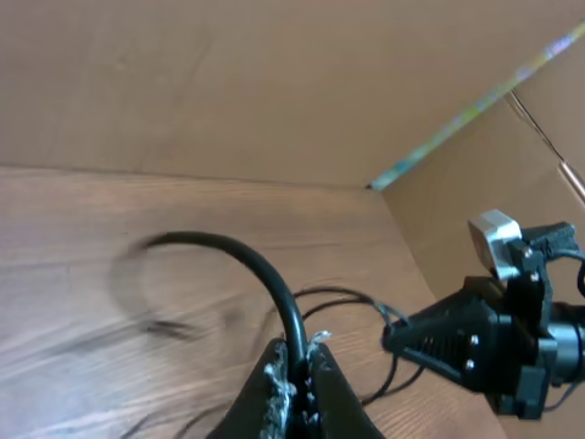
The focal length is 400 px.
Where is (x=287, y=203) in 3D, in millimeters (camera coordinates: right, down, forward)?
(-12, -39, 938)

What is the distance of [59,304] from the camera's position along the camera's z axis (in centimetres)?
54.1

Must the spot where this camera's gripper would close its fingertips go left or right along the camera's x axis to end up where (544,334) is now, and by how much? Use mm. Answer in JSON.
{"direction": "right", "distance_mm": 166}

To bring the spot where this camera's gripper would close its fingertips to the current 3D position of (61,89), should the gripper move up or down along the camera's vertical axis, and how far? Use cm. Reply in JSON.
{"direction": "up", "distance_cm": 20.5}

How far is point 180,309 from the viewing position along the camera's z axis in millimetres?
638

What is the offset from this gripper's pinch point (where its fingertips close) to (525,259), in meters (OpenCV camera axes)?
(0.153, -0.007, 0.162)

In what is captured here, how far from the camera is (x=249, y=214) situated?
0.844 m

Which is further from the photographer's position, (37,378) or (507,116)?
(507,116)

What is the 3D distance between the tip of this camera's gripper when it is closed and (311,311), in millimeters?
720

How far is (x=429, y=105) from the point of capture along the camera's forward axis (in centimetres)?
89.5

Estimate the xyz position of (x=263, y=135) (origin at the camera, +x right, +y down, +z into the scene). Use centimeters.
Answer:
(-5.5, -16.3, 77.5)

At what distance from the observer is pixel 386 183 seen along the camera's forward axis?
1.211 m

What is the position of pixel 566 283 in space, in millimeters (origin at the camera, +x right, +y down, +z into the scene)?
(613, 143, 859)

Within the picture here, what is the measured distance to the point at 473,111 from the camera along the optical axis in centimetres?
99.8

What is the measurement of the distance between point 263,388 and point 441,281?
110.1cm

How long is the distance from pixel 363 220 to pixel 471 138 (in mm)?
352

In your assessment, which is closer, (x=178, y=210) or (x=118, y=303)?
(x=118, y=303)

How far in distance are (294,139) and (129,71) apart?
14.32 inches

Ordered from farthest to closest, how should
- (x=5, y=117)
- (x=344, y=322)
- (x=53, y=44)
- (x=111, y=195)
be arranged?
(x=344, y=322) > (x=111, y=195) > (x=5, y=117) > (x=53, y=44)

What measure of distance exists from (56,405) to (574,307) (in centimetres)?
55.6

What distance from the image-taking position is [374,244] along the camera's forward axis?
3.462 ft

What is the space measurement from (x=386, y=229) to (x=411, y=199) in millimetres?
117

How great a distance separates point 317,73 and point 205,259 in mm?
380

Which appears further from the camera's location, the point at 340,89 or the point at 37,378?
the point at 340,89

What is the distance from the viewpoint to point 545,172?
88.9cm

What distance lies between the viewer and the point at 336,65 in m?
0.676

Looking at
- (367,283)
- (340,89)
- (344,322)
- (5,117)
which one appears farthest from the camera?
(367,283)
